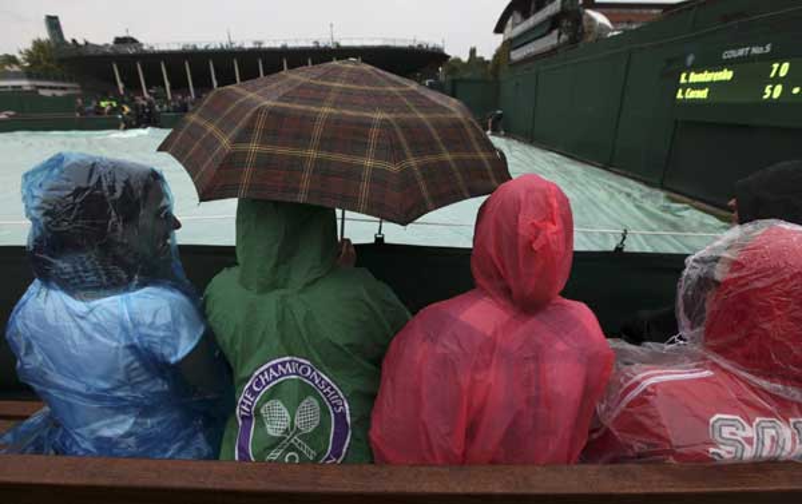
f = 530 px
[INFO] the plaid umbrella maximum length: 0.95 m
